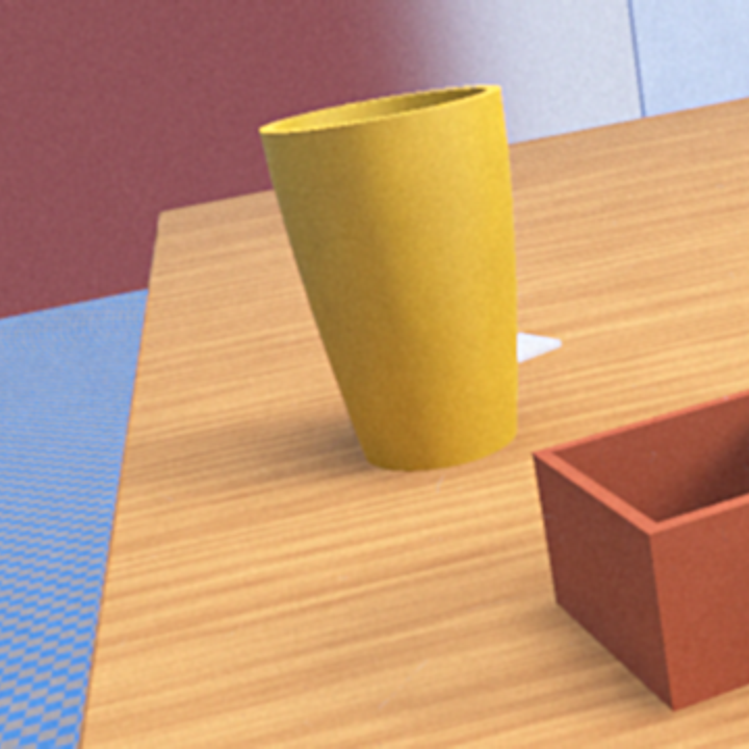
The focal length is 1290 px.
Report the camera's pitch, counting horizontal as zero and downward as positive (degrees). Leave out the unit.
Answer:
16
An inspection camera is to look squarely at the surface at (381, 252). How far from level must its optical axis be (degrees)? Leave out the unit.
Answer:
5
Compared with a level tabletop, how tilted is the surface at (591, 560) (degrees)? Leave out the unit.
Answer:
90
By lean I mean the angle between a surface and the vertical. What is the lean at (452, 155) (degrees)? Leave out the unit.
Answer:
2
